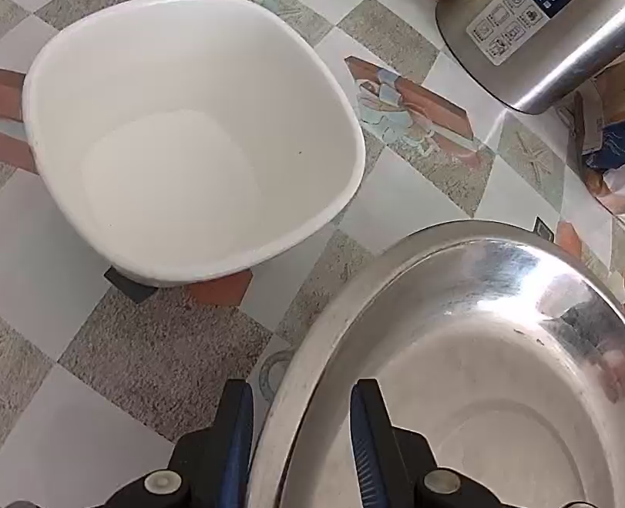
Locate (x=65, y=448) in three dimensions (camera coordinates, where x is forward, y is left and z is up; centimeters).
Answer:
(14.9, 9.2, -7.2)

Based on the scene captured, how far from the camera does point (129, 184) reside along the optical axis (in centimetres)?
19.1

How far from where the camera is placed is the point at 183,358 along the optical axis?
180 millimetres

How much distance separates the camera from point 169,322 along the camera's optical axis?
0.597 ft

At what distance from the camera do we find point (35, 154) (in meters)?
0.119

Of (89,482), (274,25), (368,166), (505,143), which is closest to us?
(89,482)

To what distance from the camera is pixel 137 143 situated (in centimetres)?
19.8

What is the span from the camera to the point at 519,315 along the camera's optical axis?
0.192 metres

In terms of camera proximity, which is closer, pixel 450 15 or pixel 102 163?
pixel 102 163

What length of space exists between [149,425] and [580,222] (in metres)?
0.319

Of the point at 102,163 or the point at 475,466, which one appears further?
the point at 102,163

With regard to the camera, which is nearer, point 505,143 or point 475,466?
point 475,466

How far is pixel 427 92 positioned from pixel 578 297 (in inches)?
6.60

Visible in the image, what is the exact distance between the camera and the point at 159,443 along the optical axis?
0.164m

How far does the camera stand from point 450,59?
321 mm

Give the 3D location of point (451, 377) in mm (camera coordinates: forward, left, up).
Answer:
(174, -54, -47)

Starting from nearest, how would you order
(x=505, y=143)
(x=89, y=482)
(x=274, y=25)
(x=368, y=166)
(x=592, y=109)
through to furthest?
1. (x=89, y=482)
2. (x=274, y=25)
3. (x=368, y=166)
4. (x=505, y=143)
5. (x=592, y=109)

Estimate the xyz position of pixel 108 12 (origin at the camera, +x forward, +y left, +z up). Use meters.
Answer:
(0.143, 0.073, 0.088)

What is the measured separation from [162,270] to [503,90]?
29.7 cm

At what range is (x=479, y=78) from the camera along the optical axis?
0.321m

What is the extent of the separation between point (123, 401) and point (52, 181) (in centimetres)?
8.9

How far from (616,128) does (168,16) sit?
0.326m

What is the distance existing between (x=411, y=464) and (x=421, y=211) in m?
0.181
